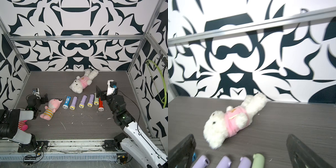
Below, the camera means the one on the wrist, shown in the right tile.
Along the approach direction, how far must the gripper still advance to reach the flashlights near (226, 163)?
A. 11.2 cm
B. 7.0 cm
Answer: A.
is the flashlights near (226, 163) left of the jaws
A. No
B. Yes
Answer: B.
